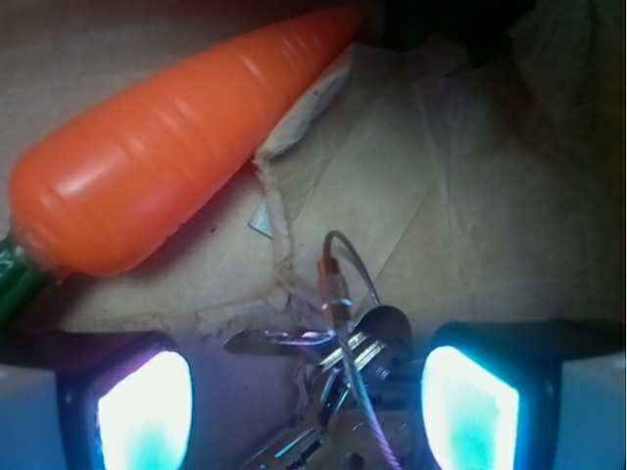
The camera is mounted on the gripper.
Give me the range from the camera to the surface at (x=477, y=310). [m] 0.095 m
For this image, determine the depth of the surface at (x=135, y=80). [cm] 7.9 cm
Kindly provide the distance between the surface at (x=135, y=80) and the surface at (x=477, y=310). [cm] 11.4 cm
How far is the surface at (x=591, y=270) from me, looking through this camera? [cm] 7.5 cm
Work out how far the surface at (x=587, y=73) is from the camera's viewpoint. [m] 0.055 m
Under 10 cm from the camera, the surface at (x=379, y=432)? yes
